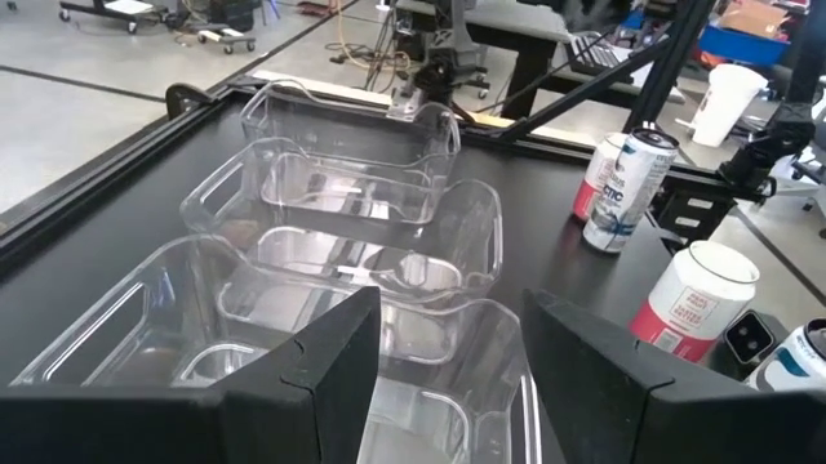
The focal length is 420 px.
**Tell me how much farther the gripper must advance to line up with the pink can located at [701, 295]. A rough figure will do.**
21 centimetres

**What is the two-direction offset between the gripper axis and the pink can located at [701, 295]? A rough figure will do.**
22 centimetres right; 11 centimetres down

